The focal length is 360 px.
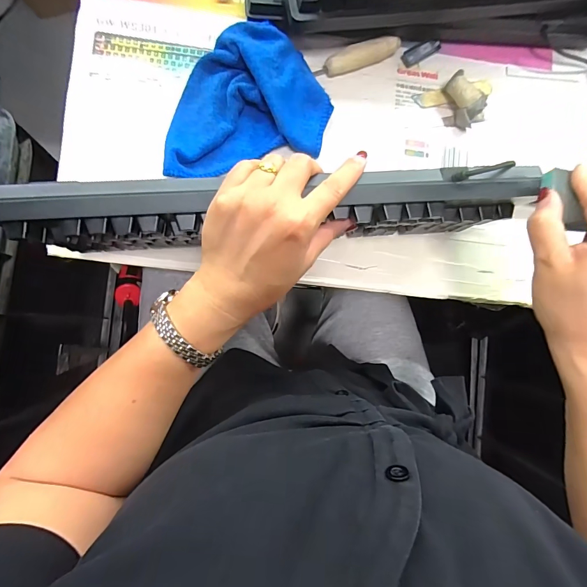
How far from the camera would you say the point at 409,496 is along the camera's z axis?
0.179 meters

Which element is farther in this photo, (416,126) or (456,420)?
(416,126)

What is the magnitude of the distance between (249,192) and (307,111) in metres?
0.202

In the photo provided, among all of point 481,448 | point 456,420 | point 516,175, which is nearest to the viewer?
point 516,175

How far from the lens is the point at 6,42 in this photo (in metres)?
1.096

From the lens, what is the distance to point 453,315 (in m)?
0.686

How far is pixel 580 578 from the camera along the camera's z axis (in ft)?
0.564

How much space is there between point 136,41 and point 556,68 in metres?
0.525

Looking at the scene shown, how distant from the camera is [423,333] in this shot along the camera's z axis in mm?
712

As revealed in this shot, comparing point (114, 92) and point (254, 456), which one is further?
point (114, 92)

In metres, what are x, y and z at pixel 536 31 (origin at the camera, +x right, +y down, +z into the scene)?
(0.297, -0.320, 0.437)

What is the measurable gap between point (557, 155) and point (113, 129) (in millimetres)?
534

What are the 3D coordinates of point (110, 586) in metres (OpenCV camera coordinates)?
(-0.078, 0.124, 0.152)

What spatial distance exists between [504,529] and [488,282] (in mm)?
312

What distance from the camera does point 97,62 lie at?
403 mm

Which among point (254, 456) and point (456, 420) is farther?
point (456, 420)

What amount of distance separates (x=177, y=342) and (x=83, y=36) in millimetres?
381

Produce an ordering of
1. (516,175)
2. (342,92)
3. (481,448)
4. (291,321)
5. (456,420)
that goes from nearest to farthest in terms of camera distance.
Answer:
(516,175)
(456,420)
(342,92)
(481,448)
(291,321)

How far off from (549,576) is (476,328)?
1.817 feet

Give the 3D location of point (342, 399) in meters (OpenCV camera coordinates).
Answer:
(0.044, 0.093, 0.317)

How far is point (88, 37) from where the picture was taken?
40.1cm

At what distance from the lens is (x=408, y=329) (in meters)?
0.565

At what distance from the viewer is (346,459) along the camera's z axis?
210 mm
